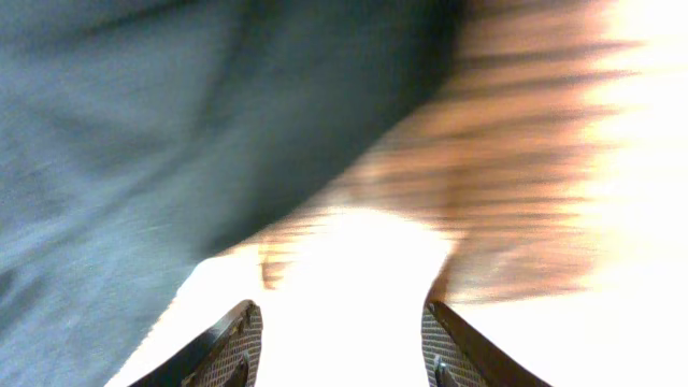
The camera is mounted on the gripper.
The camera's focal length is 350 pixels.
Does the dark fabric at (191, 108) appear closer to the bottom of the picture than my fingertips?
no
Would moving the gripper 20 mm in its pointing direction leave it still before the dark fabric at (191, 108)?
no
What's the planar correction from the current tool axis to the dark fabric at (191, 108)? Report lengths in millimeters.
35 mm left, 55 mm up
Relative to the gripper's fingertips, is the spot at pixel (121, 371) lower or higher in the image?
lower
